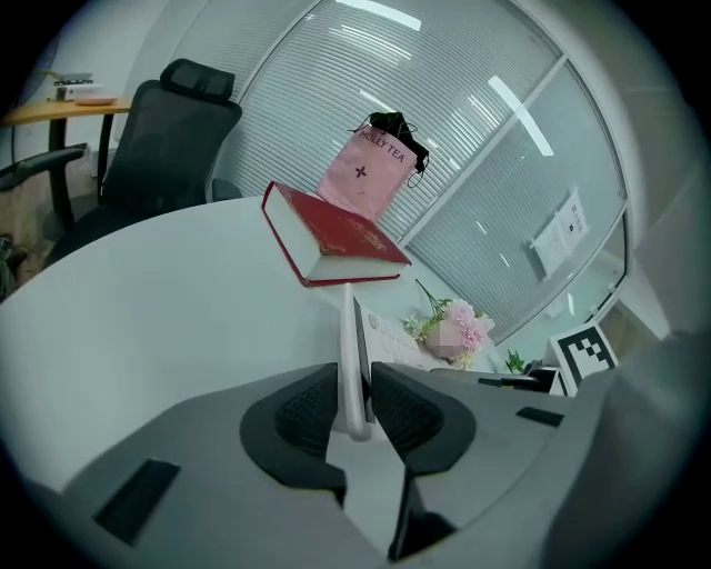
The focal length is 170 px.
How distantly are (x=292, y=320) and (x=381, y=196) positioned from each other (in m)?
0.446

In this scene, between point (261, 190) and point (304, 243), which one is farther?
point (261, 190)

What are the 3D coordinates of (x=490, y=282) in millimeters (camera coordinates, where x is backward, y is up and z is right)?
(-815, 8, 778)

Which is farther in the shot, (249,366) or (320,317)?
(320,317)

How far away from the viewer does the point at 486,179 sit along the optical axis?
575mm

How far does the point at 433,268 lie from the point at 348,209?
569mm

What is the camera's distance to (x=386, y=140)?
15.05 inches

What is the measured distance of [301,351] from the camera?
13.2 cm

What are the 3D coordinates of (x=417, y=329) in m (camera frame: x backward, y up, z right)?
(-0.249, -0.071, 0.097)

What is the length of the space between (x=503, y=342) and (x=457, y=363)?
1.238 metres

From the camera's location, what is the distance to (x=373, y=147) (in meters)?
0.400

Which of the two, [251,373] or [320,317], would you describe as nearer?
[251,373]

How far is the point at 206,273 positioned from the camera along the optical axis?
0.118m

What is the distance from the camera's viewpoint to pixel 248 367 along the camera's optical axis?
97mm

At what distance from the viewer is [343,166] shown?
44.3cm

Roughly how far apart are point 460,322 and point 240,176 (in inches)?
43.11

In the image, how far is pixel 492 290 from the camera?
2.740ft

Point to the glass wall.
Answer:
(473, 151)
